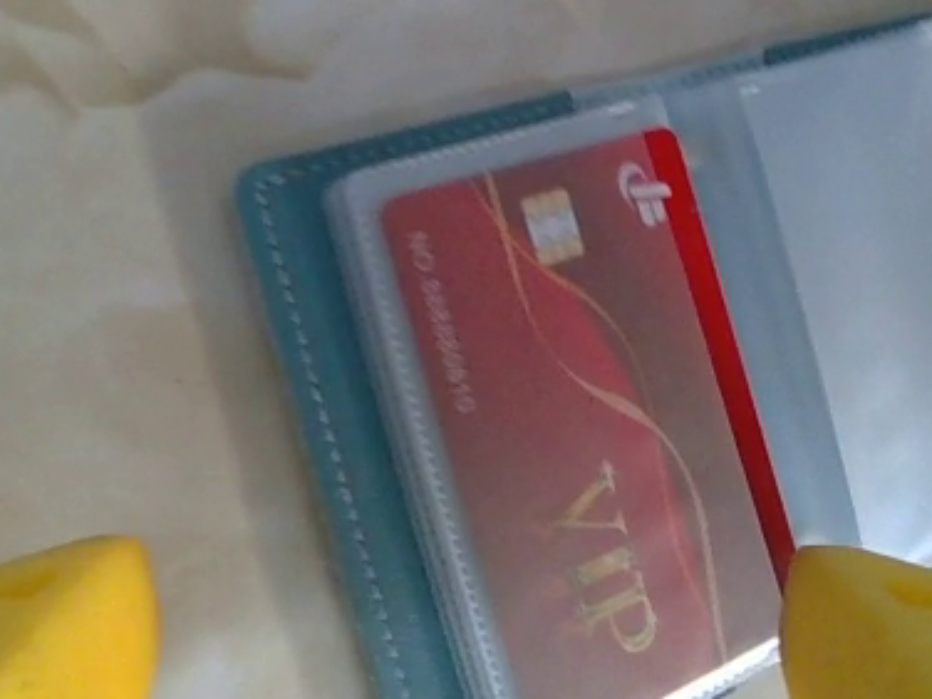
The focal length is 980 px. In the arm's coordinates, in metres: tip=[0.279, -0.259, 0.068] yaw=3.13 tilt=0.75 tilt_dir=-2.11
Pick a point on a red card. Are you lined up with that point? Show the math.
Red card: pixel (541, 402)
Going straight down, the gripper lands at: (322, 531)
Error right in the picture ≈ 0.031 m
Error up in the picture ≈ 0.017 m
Picture right, in the arm's axes = (cos(yaw), sin(yaw)) = (cos(3.13), sin(3.13)) = (-1.000, 0.012)
Picture up, in the arm's axes = (-sin(yaw), cos(yaw)) = (-0.012, -1.000)
Move = error right × picture right + error up × picture up = 0.031 × (-1.000, 0.012) + 0.017 × (-0.012, -1.000) = (-0.031, -0.017) m
New position = tip + move = (0.279, -0.259) + (-0.031, -0.017) = (0.248, -0.276) m
Length of the move = √((-0.031)² + (-0.017)²) = 0.035 m
Lined up (within 0.02 m)? 0.035 ≥ 0.02, so no
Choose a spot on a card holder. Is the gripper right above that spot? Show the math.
Card holder: pixel (288, 303)
Going straight down, the gripper lands at: (322, 531)
Error right in the picture ≈ -0.006 m
Error up in the picture ≈ 0.032 m
Picture right, in the arm's axes = (cos(yaw), sin(yaw)) = (cos(3.13), sin(3.13)) = (-1.000, 0.012)
Picture up, in the arm's axes = (-sin(yaw), cos(yaw)) = (-0.012, -1.000)
Move = error right × picture right + error up × picture up = -0.006 × (-1.000, 0.012) + 0.032 × (-0.012, -1.000) = (0.006, -0.032) m
New position = tip + move = (0.279, -0.259) + (0.006, -0.032) = (0.285, -0.291) m
Length of the move = √(0.006² + (-0.032)²) = 0.033 m
Lined up (within 0.02 m)? 0.033 ≥ 0.02, so no
